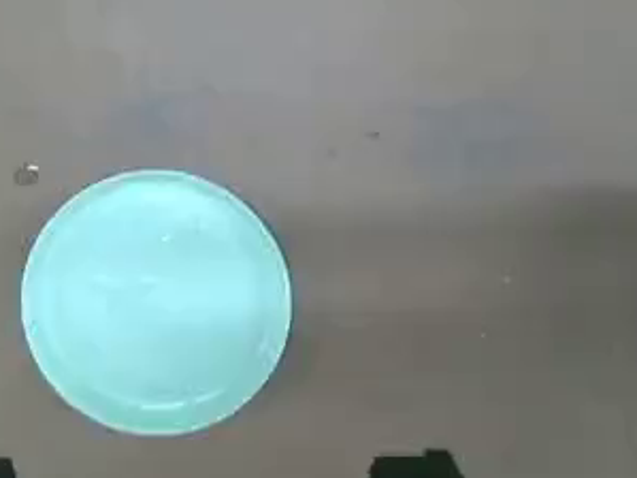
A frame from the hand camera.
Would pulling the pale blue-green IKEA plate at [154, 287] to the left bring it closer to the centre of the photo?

No

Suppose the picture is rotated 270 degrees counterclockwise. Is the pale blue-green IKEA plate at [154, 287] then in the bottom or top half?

Top

